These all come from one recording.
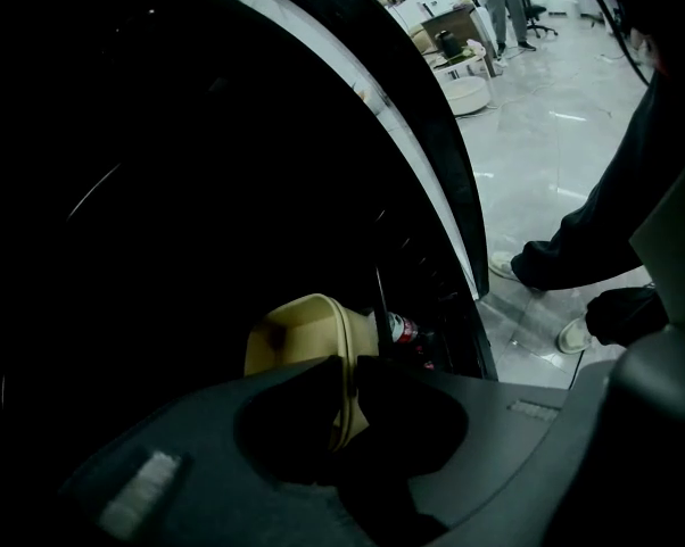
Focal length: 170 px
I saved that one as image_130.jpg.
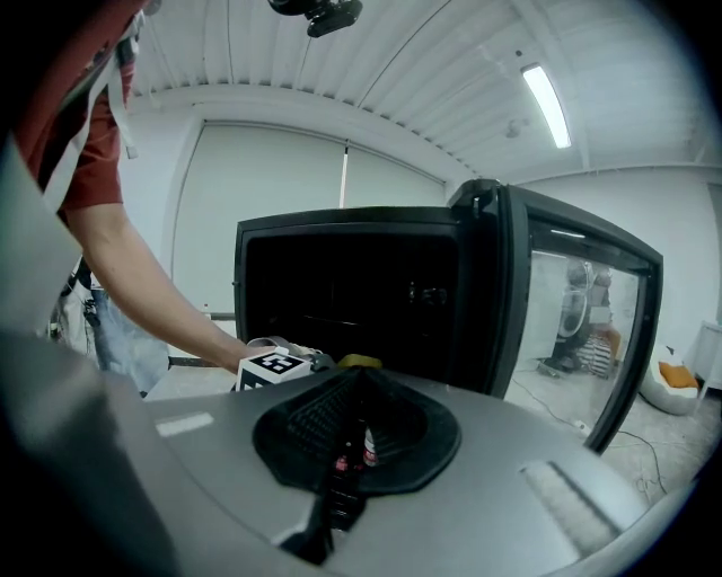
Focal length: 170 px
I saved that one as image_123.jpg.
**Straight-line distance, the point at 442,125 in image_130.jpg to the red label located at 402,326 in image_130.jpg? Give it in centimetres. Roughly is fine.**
Taking depth into account, the point at 442,125 in image_130.jpg and the red label located at 402,326 in image_130.jpg are 32 cm apart.

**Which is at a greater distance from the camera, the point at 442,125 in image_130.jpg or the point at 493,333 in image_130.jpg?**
For the point at 442,125 in image_130.jpg versus the point at 493,333 in image_130.jpg, the deeper object is the point at 493,333 in image_130.jpg.

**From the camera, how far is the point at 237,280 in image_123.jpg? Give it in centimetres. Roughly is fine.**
Looking through the camera, the point at 237,280 in image_123.jpg is about 25 cm away.

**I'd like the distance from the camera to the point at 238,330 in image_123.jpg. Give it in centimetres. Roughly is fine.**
The point at 238,330 in image_123.jpg has a depth from the camera of 26 cm.

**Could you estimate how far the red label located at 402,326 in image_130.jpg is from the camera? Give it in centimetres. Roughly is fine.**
The red label located at 402,326 in image_130.jpg lies at roughly 32 cm from the camera.

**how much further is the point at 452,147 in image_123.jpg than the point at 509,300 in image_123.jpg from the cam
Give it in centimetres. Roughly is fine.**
The depth offset of the point at 452,147 in image_123.jpg relative to the point at 509,300 in image_123.jpg is 184 cm.

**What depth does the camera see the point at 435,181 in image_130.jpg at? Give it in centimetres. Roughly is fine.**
The distance from the camera to the point at 435,181 in image_130.jpg is 18 cm.

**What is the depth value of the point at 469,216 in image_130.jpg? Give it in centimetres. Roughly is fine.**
The range from the camera to the point at 469,216 in image_130.jpg is 23 cm.

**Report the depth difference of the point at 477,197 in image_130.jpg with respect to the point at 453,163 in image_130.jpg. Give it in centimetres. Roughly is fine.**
From the camera, the point at 477,197 in image_130.jpg is more distant than the point at 453,163 in image_130.jpg by 4 cm.

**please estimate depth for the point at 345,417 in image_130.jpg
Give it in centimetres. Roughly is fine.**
The distance between the camera and the point at 345,417 in image_130.jpg comes out to 9 cm.

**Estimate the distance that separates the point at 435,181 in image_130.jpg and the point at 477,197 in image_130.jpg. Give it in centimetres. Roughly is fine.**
The straight-line distance between the point at 435,181 in image_130.jpg and the point at 477,197 in image_130.jpg is 9 cm.

